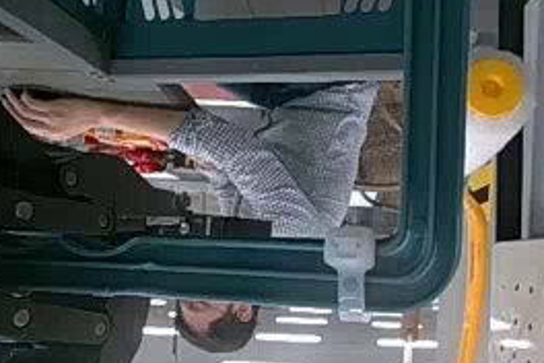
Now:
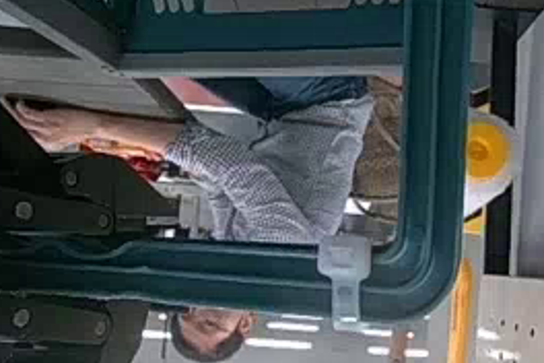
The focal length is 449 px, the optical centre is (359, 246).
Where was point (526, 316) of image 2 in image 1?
[540, 278]
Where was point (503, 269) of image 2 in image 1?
[515, 233]
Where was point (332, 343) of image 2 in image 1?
[340, 335]
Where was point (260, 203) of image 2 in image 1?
[266, 190]
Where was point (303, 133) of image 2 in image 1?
[307, 120]
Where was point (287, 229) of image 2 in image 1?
[294, 216]
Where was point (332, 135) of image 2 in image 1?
[336, 121]
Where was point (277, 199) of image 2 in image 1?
[283, 185]
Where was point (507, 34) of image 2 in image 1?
out of view
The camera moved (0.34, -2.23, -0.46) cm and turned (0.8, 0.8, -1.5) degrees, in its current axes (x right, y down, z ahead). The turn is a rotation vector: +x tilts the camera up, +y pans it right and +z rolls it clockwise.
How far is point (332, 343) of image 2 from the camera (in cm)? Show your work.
Match in image 1: (340, 335)
Lens distortion: small
Without the rotation = (340, 335) rotated by (-0.8, -0.8, 1.5) degrees = (331, 341)
Disparity in y = 341 - 343 = -2 px, too small to triangulate
Estimated depth ≈ 419.7 cm
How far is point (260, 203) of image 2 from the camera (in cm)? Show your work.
Match in image 1: (266, 190)
Lens distortion: small
Without the rotation = (266, 190) rotated by (-0.8, -0.8, 1.5) degrees = (261, 194)
Disparity in y = 194 - 203 = -9 px, too small to triangulate
Estimated depth ≈ 102.8 cm
